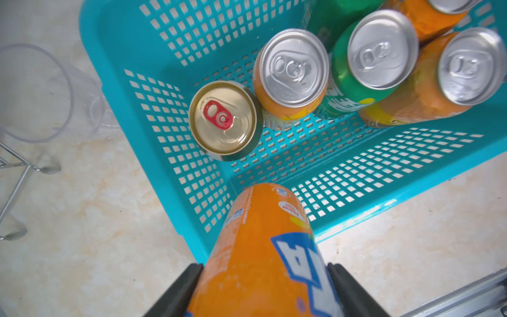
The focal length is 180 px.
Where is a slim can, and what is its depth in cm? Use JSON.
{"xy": [374, 55], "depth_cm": 13.1}
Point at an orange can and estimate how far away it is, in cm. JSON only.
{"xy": [291, 74], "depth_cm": 13.4}
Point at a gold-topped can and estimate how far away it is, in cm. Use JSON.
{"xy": [226, 121], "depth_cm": 14.0}
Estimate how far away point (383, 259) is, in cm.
27.8
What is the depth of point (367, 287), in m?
0.284
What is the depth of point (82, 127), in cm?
18.0
